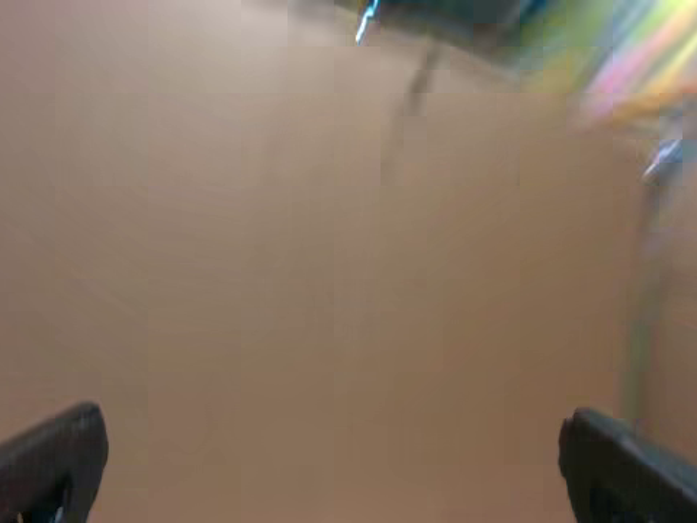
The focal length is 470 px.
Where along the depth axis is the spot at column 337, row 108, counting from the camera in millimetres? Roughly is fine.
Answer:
About 649 millimeters.
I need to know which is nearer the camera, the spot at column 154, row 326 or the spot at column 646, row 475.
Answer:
The spot at column 646, row 475.
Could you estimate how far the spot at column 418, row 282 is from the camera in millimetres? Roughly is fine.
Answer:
About 690 millimeters.
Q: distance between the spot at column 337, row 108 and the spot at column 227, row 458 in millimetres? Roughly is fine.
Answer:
About 481 millimeters.
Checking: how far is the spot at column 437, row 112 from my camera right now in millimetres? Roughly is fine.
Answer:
About 702 millimeters.
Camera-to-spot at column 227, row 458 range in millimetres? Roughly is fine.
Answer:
About 583 millimeters.
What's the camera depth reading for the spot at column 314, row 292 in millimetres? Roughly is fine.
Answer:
About 634 millimeters.
